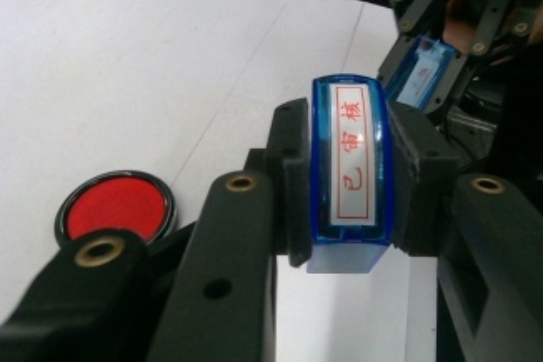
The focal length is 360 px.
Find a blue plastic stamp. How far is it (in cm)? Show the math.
Location: (350, 154)
Endpoints: (312, 173), (392, 175)
Size in pixels = sqrt((392 - 312)^2 + (175 - 173)^2) = 80 px
Actual size: about 2.0 cm
Depth = focal length * actual size / size in pixels = 360 * 2.0 / 80 = 9.0 cm
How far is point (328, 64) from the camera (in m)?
0.384
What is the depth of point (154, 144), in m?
0.280
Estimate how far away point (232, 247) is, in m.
0.060
